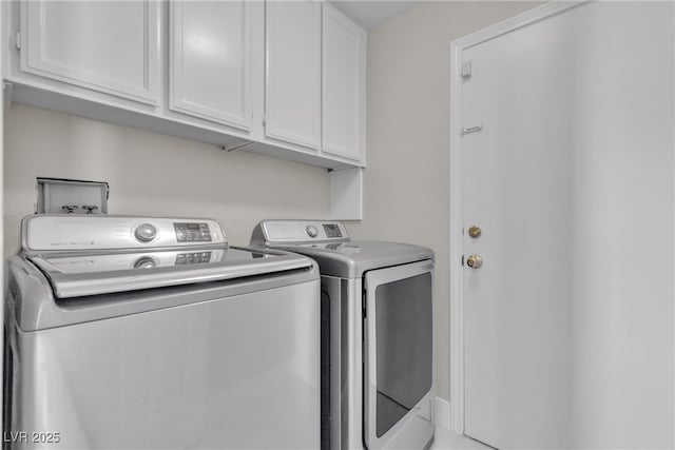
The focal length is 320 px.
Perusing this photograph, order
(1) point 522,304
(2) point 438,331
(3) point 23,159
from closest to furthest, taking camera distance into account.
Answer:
(3) point 23,159
(1) point 522,304
(2) point 438,331

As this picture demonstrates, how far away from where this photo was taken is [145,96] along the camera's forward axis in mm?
1286

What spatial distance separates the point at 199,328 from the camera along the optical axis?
2.61 feet

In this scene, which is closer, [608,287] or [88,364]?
[88,364]

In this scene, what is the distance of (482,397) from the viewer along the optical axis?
177 cm

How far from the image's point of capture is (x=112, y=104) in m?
1.23

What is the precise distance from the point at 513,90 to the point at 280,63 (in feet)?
4.06

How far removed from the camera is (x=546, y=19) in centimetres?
158

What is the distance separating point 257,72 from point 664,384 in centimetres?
226

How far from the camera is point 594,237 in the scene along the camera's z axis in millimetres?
1436

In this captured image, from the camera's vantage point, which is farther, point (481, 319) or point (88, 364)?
point (481, 319)

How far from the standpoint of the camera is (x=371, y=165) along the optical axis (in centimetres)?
232

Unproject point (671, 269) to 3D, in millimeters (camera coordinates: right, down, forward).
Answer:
(1315, 175, 1274)

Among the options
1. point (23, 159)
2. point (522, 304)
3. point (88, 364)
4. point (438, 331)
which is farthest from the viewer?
point (438, 331)

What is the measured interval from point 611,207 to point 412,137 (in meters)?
1.10

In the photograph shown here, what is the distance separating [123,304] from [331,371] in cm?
78

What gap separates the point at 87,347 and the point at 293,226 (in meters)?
1.22

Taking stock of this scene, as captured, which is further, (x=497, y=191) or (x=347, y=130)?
(x=347, y=130)

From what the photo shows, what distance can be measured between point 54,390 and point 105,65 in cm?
112

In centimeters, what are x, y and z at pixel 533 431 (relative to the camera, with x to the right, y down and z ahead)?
(97, 102, 160)

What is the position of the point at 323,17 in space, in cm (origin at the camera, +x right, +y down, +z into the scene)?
(-9, -129, 200)

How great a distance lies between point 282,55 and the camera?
1768 mm

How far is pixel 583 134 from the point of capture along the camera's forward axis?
1.47 metres
